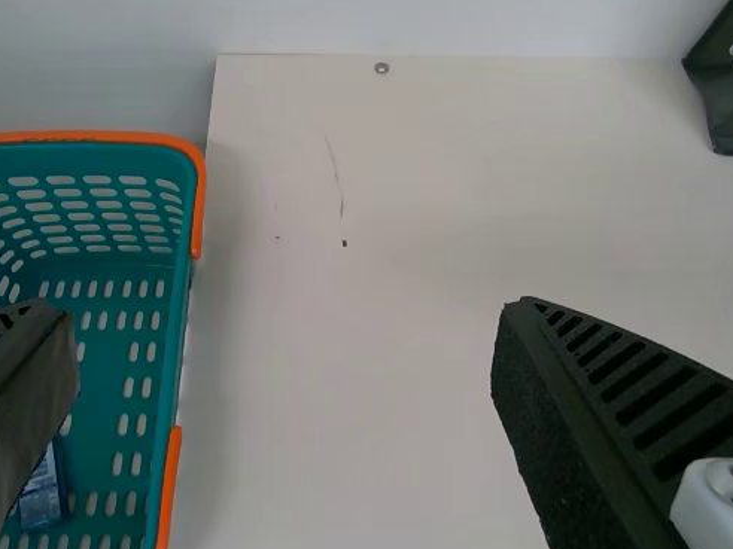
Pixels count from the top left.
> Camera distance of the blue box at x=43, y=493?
0.499m.
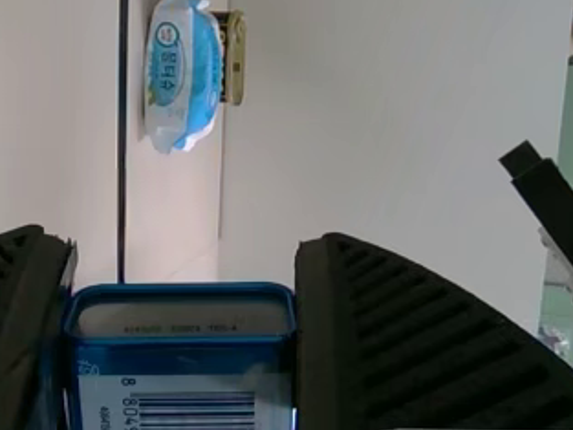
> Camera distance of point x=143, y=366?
0.108m.
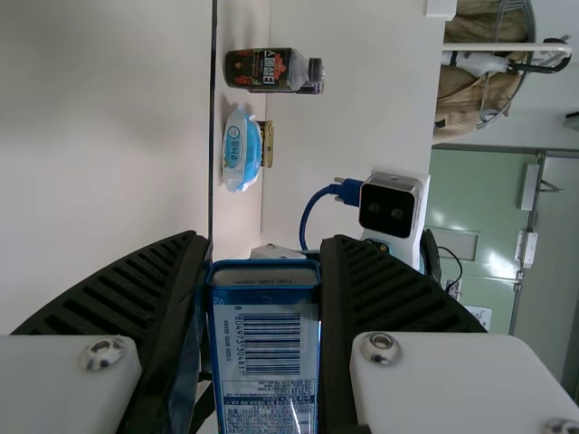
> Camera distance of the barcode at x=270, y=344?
0.110m.
